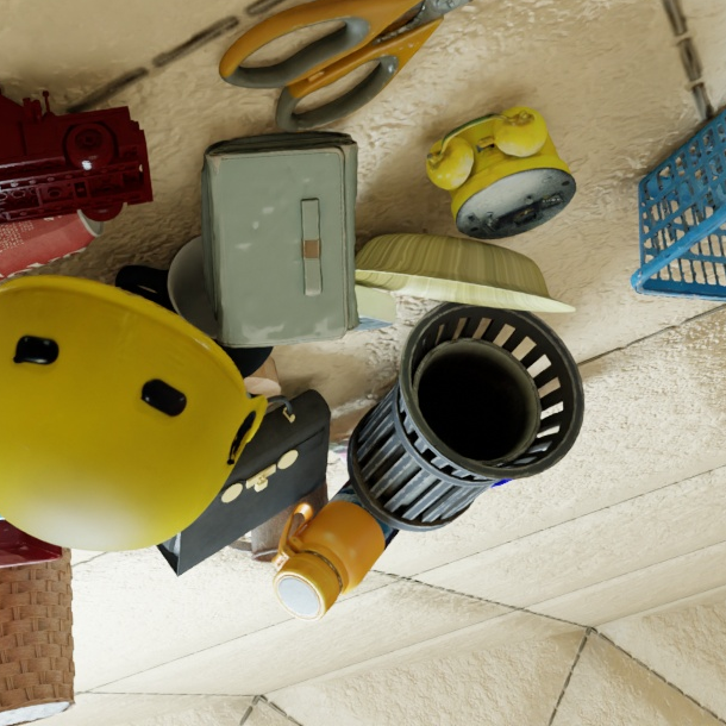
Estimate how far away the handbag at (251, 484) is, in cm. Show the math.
Edges: (321, 394), (175, 574)
Physical span parallel to the image plane ≈ 21.1 cm
Span in pixels = √((321 - 175)² + (574 - 394)²) = 232 px
Focal length ≈ 1090 px
Distance from the camera = focal length × physical span / span in pixels = 1090 × 21.1 / 232 = 99.1 cm
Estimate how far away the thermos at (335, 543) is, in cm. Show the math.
Edges: (364, 508), (278, 599)
Physical span parallel to the image plane ≈ 12.8 cm
Span in pixels = √((364 - 278)² + (599 - 508)²) = 125 px
Distance from the camera = focal length × physical span / span in pixels = 1090 × 12.8 / 125 = 111.6 cm
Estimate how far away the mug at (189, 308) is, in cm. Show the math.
Edges: (124, 266), (263, 367)
Physical span parallel to the image plane ≈ 12.2 cm
Span in pixels = √((263 - 124)² + (367 - 266)²) = 172 px
Distance from the camera = focal length × physical span / span in pixels = 1090 × 12.2 / 172 = 77.3 cm
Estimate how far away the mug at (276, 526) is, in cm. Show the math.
Edges: (232, 547), (326, 483)
Physical span parallel to the image plane ≈ 12.3 cm
Span in pixels = √((326 - 232)² + (547 - 483)²) = 114 px
Distance from the camera = focal length × physical span / span in pixels = 1090 × 12.3 / 114 = 117.6 cm
